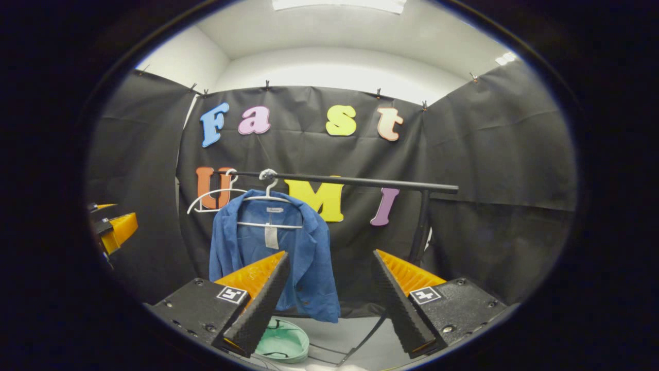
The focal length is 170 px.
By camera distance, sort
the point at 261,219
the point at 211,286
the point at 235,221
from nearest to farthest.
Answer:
the point at 211,286 → the point at 235,221 → the point at 261,219

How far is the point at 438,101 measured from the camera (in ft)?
2.58

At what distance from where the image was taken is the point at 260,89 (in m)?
0.94

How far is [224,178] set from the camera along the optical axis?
909 mm

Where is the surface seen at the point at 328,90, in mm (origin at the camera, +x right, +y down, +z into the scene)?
(-19, -810, 985)

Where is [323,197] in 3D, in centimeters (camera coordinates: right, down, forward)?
(-4.6, 5.3, 95.4)

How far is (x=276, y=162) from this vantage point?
95.3 cm

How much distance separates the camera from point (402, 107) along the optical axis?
100.3 centimetres

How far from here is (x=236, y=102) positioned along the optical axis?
919 mm

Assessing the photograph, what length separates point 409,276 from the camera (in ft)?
0.32

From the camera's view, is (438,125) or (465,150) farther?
(438,125)

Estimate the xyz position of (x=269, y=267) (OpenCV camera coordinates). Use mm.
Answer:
(-53, 75, 119)

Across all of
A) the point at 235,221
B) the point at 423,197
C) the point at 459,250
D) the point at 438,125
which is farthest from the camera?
the point at 438,125

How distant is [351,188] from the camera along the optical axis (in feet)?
3.22

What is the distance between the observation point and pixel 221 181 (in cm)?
90.8

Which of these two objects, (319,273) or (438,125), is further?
(438,125)

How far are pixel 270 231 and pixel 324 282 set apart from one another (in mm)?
286

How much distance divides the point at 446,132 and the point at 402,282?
3.426ft

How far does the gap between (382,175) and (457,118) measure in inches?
25.51

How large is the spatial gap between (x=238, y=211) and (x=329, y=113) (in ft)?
2.89

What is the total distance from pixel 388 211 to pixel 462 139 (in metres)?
0.69

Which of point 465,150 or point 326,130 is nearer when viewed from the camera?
point 465,150

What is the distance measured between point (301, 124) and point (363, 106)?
46.5cm
